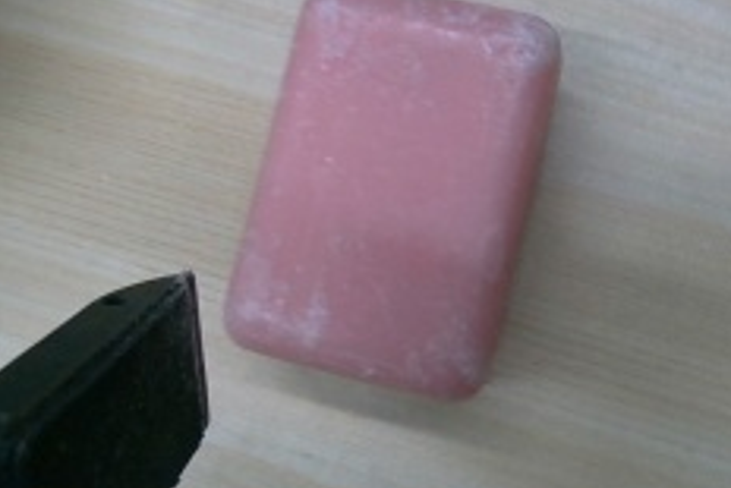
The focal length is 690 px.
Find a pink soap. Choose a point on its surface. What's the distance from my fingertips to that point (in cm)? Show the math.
Where the fingertips would meet: pixel (513, 297), depth: about 11.2 cm
Pink soap: pixel (398, 190), depth: about 13.0 cm
Ahead = object depth - fingertip depth = 13.0 - 11.2 = 1.8 cm
Right of the fingertips: about -2.0 cm
Down from the fingertips: about -1.9 cm
Distance = sqrt(ahead^2 + right^2 + down^2) = sqrt(1.8^2 + (-2.0)^2 + (-1.9)^2) = 3.3 cm
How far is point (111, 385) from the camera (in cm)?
7.0
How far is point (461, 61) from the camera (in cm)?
13.0
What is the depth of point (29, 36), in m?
0.17
